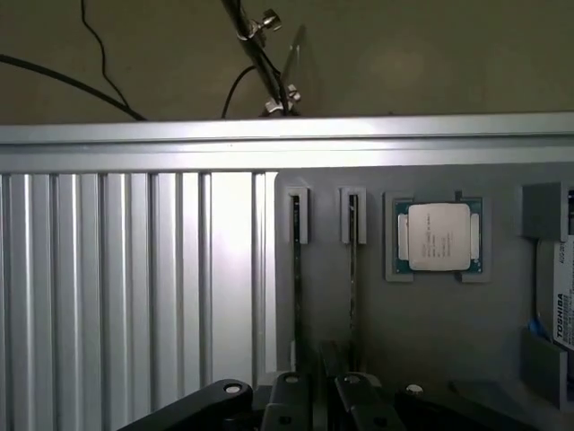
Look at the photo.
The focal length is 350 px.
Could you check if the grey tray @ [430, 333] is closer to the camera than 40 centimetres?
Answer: yes
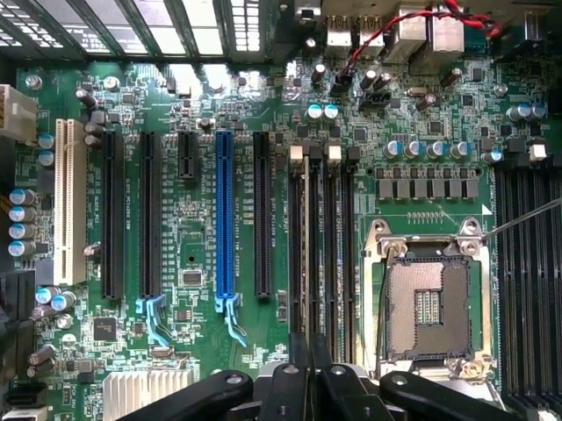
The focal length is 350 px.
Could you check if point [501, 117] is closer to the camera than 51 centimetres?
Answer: yes
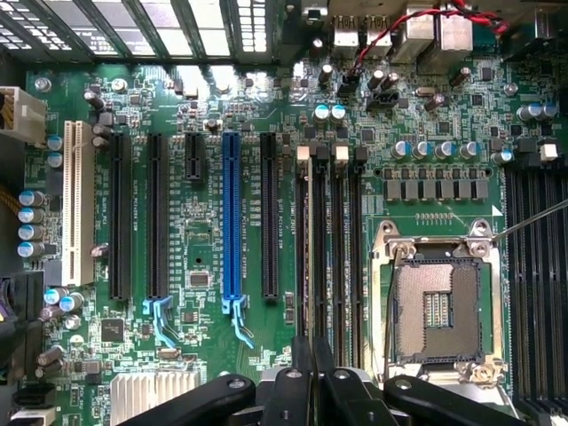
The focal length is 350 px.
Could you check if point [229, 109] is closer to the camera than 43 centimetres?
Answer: yes
